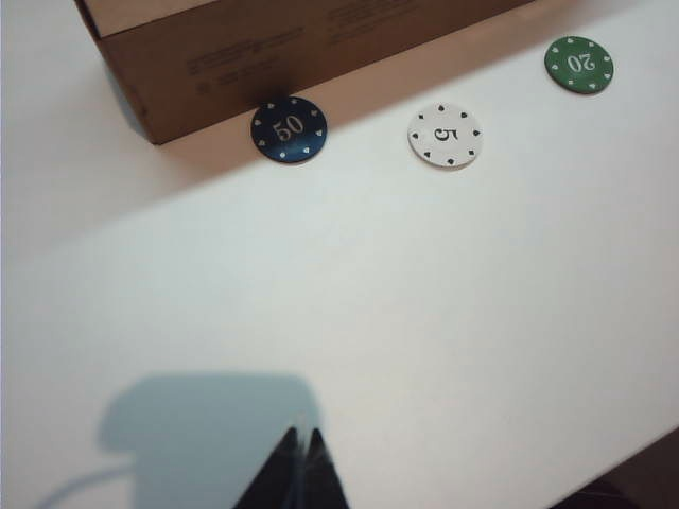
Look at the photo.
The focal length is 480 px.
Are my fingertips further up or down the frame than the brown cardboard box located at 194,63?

Down.

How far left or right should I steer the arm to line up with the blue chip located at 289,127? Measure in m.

Left by 0.022m.

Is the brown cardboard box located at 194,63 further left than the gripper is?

Yes.

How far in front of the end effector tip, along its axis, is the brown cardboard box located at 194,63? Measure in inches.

6.0in.

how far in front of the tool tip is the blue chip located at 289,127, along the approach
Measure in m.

0.179m.

